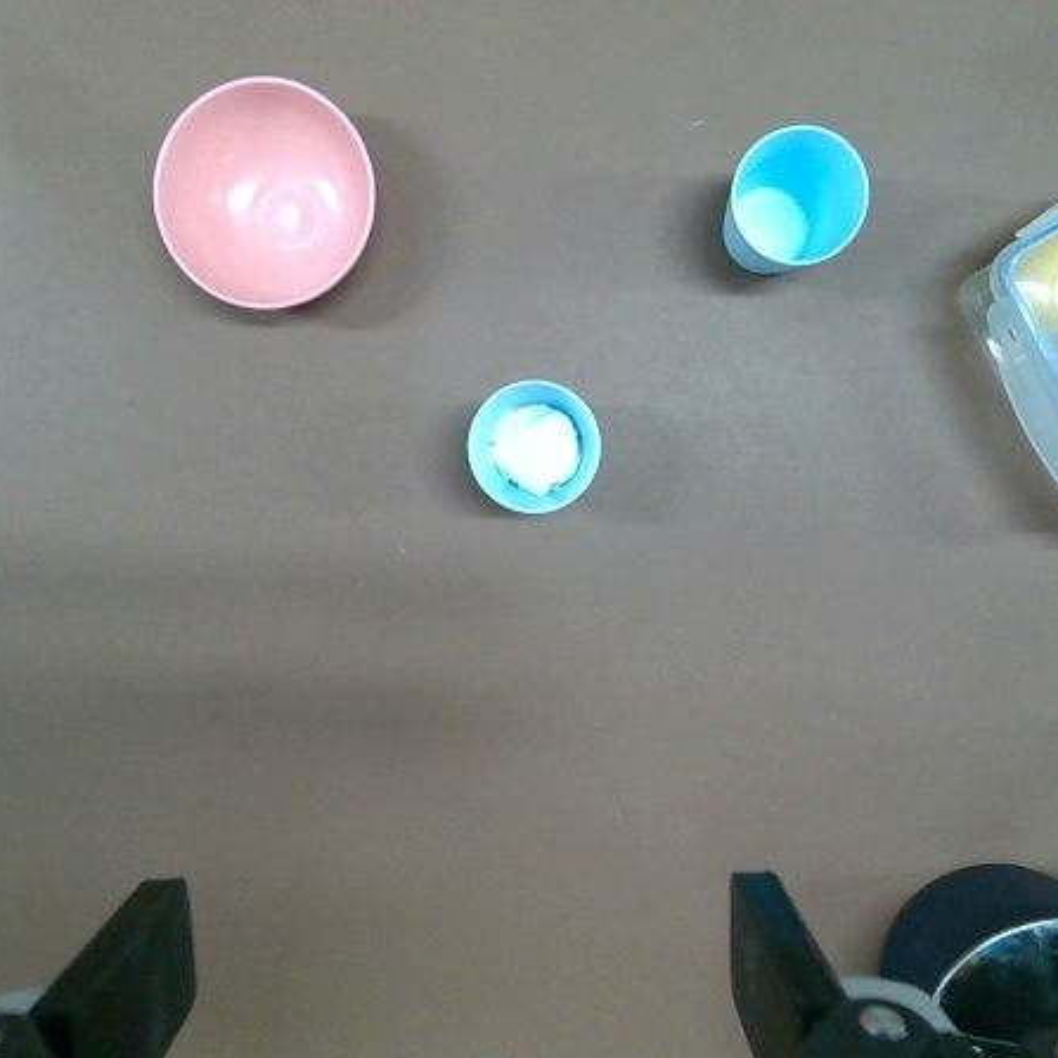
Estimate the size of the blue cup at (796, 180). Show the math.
True size ≈ 8.7 cm
Opposite edges: (796, 126), (796, 268)
Size in the image = 268 - 126 = 142 px
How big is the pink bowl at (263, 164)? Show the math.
True size ≈ 13.5 cm
Opposite edges: (265, 76), (265, 308)
Size in the image = 308 - 76 = 232 px
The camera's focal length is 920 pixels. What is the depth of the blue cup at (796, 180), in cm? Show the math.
Distance from the camera = focal length × true size / size in the image = 920 × 8.7 / 142 = 56.4 cm
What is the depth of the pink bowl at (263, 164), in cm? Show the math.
Distance from the camera = focal length × true size / size in the image = 920 × 13.5 / 232 = 53.5 cm
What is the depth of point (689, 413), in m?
0.60
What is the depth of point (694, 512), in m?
0.61
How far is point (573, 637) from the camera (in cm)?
62.0
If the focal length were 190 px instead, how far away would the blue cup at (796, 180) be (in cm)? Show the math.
Distance from the camera = focal length × true size / size in the image = 190 × 8.7 / 142 = 11.6 cm
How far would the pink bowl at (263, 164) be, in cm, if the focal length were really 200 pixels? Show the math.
Distance from the camera = focal length × true size / size in the image = 200 × 13.5 / 232 = 11.6 cm
